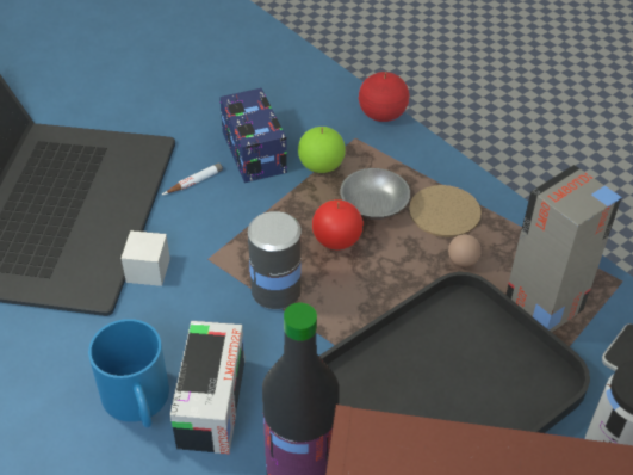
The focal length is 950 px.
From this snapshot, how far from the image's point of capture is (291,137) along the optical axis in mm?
1467

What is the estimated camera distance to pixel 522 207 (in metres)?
1.369

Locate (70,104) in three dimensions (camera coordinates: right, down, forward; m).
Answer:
(-0.398, -0.216, 1.520)

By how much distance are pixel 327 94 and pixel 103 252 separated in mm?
473

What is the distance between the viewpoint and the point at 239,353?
111.4 cm

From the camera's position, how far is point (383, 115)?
1.456m

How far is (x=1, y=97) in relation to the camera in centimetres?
140.2

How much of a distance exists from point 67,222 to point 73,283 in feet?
0.375

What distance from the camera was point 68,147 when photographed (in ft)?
4.690

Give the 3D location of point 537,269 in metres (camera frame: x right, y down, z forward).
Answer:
(0.264, 0.038, 1.156)

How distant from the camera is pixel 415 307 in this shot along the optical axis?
123.7 cm

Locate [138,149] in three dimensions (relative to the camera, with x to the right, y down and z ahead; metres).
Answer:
(-0.270, -0.133, 1.428)

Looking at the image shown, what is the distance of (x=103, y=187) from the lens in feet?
4.498

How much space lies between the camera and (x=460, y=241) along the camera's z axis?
1.264 m

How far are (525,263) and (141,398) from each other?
487 mm
